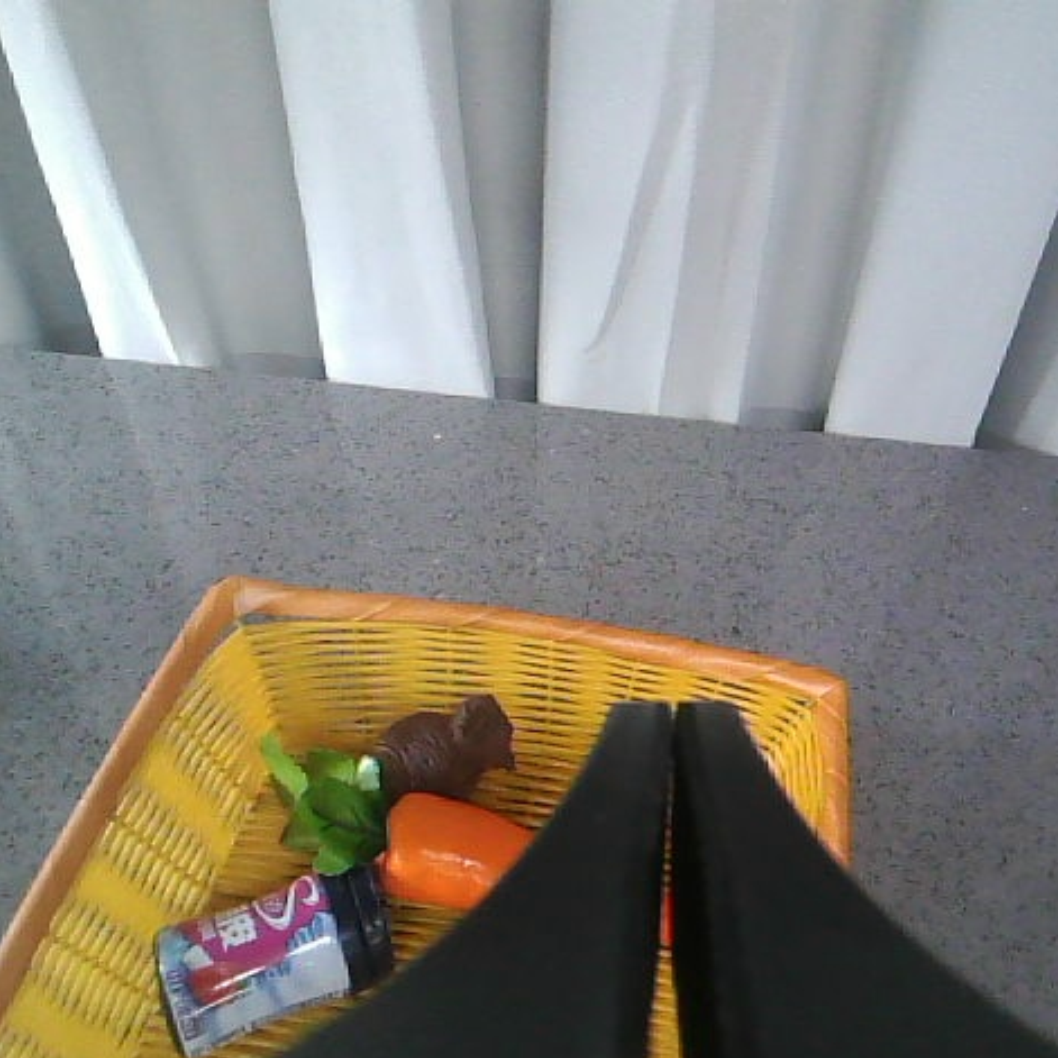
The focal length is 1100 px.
**Question:** Exceeds 2 cm in width: the small printed can near (311, 942)?
**Answer:** Yes

**Question:** Tell me the distance between the small printed can near (311, 942) and the yellow basket near (171, 832). Report lengths in cm. No need to be exact.
**Answer:** 8

